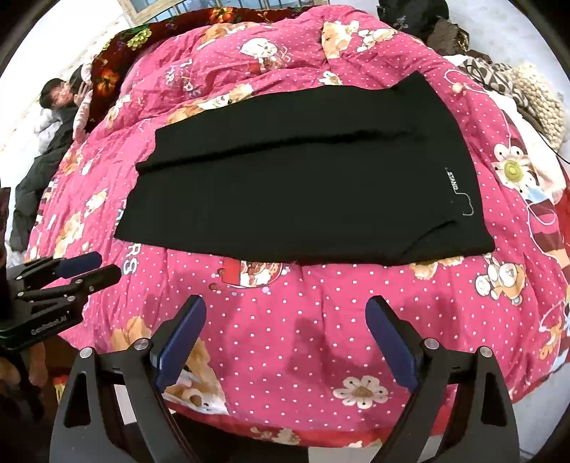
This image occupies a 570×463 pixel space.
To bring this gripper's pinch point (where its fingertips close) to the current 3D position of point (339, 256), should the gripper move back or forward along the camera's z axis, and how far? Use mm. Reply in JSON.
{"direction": "forward", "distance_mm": 102}

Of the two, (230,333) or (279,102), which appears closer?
(230,333)

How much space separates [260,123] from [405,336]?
36.9 centimetres

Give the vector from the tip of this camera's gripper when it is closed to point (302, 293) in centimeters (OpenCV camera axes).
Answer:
(1.8, 2.1, 9.8)

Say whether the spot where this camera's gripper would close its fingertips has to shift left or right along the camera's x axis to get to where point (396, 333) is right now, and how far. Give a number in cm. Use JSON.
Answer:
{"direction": "right", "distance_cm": 4.6}

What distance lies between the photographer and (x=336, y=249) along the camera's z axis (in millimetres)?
236

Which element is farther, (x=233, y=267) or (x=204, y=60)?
(x=204, y=60)

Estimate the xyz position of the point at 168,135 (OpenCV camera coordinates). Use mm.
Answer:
(-257, -230, 402)

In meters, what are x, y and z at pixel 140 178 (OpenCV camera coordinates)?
(-0.299, -0.128, 0.377)

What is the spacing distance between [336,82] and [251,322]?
0.46 m

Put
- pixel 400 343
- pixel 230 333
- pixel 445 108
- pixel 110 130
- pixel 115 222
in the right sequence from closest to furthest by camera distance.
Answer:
pixel 400 343, pixel 230 333, pixel 445 108, pixel 115 222, pixel 110 130

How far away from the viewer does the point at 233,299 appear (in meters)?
0.24

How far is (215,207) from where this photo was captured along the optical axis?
0.978 feet

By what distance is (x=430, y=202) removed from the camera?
0.748 feet

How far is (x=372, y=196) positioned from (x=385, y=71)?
32.4cm

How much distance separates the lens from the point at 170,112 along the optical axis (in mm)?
463

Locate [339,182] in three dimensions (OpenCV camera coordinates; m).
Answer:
(0.071, -0.072, 0.267)

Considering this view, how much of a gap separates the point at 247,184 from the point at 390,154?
209 millimetres

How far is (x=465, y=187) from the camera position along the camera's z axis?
0.22 meters

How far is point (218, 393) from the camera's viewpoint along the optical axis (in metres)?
0.21

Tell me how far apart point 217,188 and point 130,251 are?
7.52 inches

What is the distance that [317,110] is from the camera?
0.32 m

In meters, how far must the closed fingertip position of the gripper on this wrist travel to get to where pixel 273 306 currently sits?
0.10

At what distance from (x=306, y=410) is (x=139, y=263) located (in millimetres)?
312

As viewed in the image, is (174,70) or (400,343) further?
(174,70)

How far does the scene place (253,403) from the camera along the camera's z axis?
196mm

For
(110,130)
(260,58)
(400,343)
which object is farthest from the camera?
(110,130)
